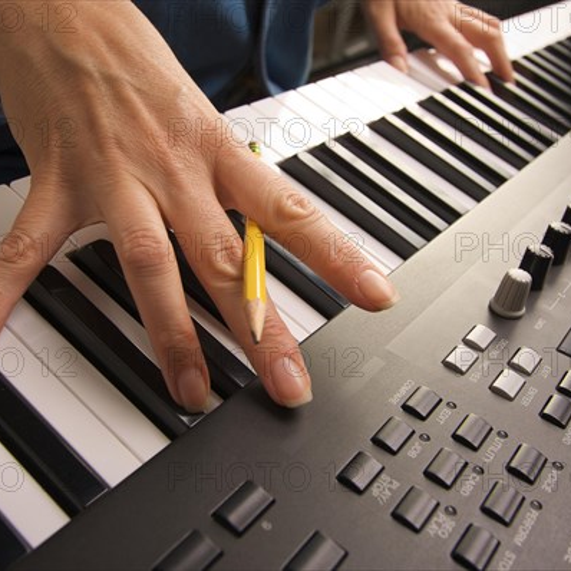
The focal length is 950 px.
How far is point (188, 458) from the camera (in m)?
0.322
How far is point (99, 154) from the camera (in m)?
0.399
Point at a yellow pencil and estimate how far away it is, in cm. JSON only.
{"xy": [254, 271], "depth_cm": 36.1}
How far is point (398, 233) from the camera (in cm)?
44.7
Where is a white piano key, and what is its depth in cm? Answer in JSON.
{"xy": [36, 329], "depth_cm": 35.2}
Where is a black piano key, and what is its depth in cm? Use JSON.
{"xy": [13, 422], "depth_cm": 31.8}
